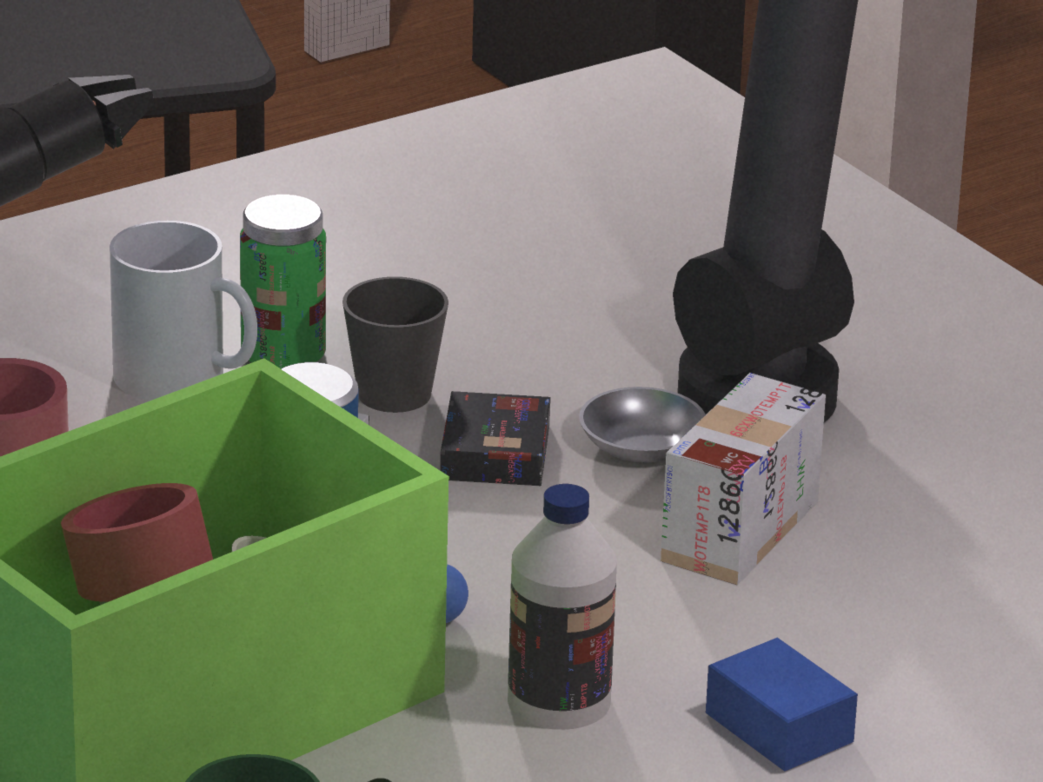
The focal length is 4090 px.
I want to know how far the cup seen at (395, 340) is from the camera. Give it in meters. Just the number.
3.05
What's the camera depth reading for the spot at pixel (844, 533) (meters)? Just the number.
2.96
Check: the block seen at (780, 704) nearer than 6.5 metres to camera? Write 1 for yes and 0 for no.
1
